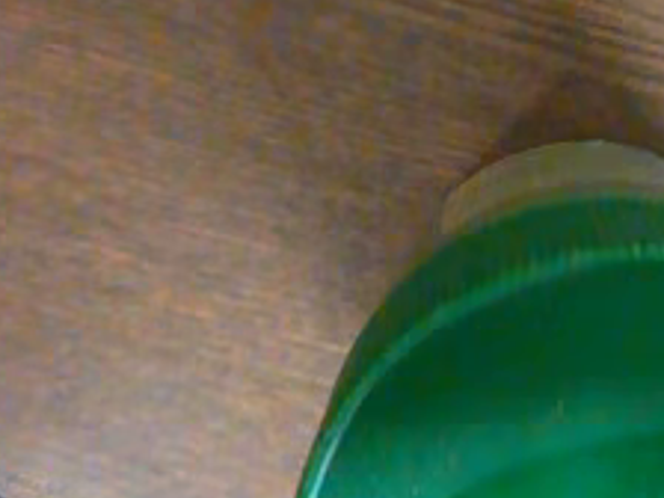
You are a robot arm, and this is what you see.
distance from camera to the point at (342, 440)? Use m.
About 0.087 m.
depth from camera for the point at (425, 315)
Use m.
About 0.085 m.
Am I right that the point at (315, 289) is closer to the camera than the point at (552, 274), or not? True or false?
False.
